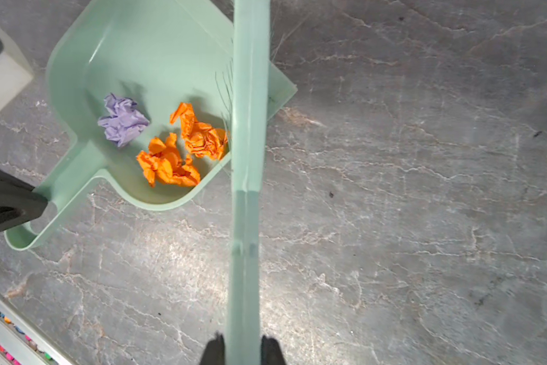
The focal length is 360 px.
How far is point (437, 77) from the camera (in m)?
0.261
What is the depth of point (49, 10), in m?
0.373
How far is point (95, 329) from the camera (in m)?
0.349
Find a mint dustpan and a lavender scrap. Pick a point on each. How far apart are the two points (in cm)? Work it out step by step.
Mint dustpan: pixel (146, 46), depth ≈ 26.4 cm
Lavender scrap: pixel (125, 123), depth ≈ 26.4 cm
Difference across the image ≈ 5.6 cm
Depth difference = 26.4 - 26.4 = 0.0 cm
Straight-line distance = sqrt(difference across the image^2 + depth difference^2) = sqrt(5.6^2 + 0.0^2) = 5.6 cm
